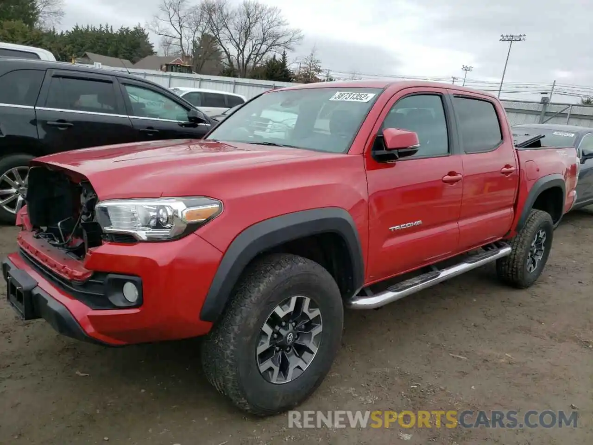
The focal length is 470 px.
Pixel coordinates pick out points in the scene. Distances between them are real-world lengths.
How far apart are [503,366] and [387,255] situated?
1.23 metres

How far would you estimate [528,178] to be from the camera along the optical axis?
4.41 metres

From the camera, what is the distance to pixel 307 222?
97.7 inches

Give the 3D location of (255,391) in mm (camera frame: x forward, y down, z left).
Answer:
(2408, 860, 206)

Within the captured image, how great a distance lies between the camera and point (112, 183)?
2.20 meters

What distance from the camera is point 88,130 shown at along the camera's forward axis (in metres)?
5.59

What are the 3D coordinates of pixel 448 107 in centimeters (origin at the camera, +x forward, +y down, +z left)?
(369, -90, -118)

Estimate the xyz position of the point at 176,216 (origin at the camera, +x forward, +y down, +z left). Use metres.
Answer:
(2.08, -0.03, 0.53)

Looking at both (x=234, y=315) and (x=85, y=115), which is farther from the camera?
(x=85, y=115)

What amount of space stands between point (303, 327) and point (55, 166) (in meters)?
1.61

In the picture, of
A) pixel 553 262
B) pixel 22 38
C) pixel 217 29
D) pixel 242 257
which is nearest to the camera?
pixel 242 257

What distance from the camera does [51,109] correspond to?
17.5ft

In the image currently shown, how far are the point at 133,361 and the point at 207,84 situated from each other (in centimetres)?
2421

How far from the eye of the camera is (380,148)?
9.73 ft

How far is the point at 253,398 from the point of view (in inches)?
95.0

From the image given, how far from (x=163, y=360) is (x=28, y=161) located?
3321 millimetres

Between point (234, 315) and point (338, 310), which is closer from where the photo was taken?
point (234, 315)

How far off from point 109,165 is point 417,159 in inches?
77.1

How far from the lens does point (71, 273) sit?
2266 mm

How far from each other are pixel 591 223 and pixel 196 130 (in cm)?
726

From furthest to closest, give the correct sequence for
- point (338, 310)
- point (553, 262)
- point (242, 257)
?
point (553, 262), point (338, 310), point (242, 257)

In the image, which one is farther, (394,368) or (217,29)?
(217,29)

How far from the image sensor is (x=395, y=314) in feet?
13.3
